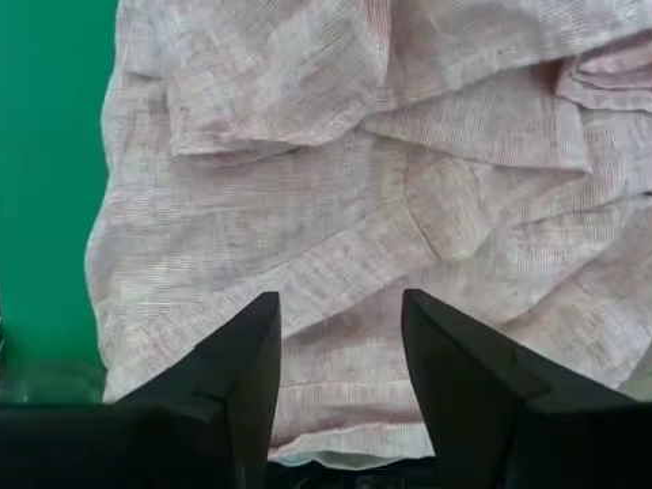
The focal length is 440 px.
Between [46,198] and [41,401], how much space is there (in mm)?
140

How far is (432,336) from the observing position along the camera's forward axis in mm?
90

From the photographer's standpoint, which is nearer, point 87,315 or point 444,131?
point 444,131

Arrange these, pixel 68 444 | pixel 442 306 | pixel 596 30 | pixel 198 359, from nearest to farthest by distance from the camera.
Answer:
pixel 68 444, pixel 198 359, pixel 442 306, pixel 596 30

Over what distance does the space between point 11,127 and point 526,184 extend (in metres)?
0.32

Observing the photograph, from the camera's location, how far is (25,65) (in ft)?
0.91

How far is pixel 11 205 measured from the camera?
0.29 meters

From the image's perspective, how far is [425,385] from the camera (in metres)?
0.10

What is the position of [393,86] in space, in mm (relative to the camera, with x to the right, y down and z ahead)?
(31, -74, 209)

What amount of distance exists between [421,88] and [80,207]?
23.6 centimetres

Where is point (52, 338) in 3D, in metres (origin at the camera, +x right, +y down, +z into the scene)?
(-0.201, 0.069, 0.311)

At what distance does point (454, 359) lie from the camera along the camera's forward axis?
0.265 ft

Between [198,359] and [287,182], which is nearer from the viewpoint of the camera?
[198,359]

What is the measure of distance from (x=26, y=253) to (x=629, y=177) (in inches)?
14.69

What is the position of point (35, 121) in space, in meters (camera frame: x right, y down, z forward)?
(-0.195, -0.083, 0.284)

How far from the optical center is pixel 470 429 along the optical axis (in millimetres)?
76

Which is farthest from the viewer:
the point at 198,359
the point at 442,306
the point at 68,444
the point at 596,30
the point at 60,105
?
the point at 60,105

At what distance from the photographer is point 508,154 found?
0.742 feet

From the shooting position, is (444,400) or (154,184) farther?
(154,184)

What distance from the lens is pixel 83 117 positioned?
0.938 ft

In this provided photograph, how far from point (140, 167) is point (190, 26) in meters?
0.07

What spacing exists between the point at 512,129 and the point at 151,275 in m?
0.20

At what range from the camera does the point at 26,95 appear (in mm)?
281
